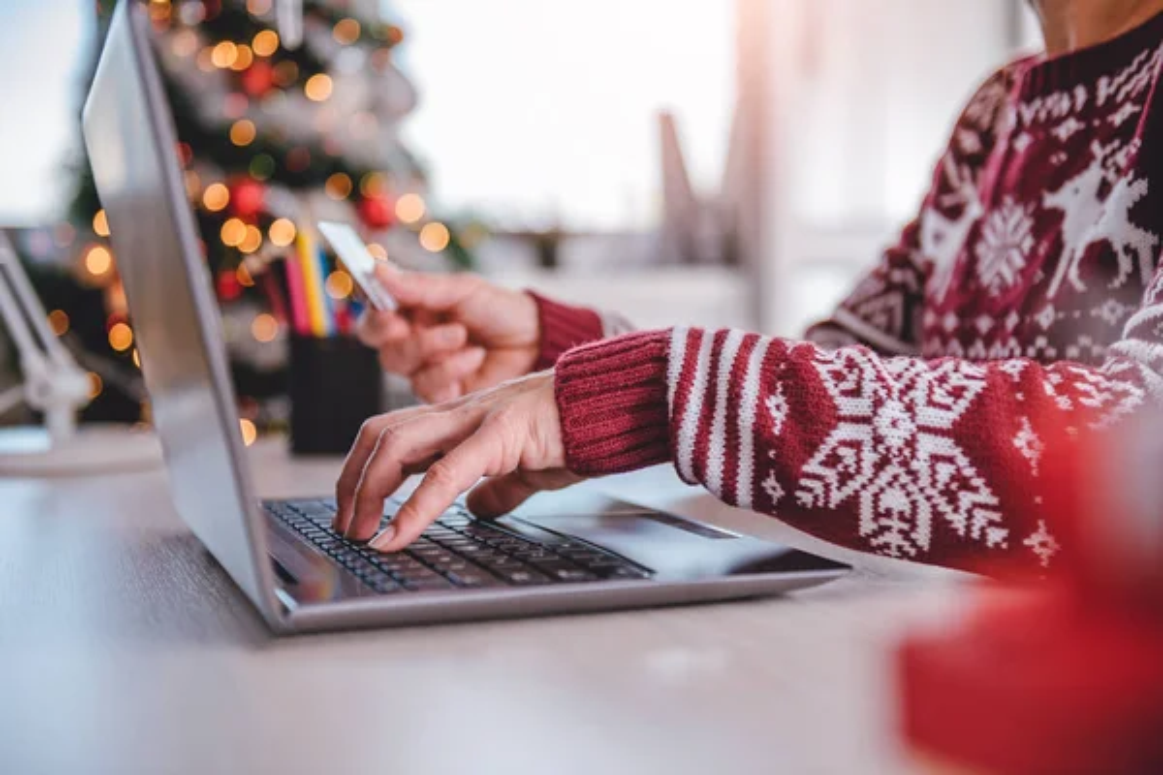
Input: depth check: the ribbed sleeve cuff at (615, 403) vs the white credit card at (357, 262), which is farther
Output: white credit card
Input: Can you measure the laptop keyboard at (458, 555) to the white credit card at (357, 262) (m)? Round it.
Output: 0.4
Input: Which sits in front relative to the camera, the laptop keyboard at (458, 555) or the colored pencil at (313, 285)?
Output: laptop keyboard
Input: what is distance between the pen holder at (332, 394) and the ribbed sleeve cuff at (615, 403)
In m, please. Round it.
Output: 0.5
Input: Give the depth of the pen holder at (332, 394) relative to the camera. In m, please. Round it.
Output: 1.6
